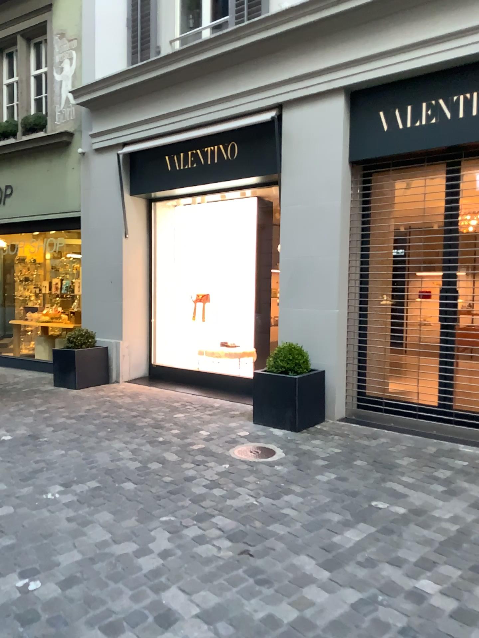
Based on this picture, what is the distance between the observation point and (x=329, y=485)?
3414mm

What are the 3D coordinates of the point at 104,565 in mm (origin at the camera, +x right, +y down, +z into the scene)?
(-624, 1186, 2465)

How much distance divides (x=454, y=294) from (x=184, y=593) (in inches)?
132

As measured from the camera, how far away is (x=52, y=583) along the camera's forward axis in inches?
91.8

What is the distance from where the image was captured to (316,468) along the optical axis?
3.74 m

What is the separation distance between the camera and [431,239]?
469 centimetres

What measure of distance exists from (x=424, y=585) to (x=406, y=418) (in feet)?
8.56

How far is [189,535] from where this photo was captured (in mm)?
2742

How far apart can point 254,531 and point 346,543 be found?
481 millimetres

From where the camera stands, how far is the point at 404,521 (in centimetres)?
290

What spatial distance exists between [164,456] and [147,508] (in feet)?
3.09

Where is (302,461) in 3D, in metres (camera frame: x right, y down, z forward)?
(0.47, 1.10, 3.89)

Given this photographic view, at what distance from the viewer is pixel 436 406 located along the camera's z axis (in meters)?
4.73

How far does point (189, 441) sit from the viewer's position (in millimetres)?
4402

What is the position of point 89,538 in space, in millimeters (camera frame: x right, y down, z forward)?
(-768, 1170, 2727)

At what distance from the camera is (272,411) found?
16.0 ft
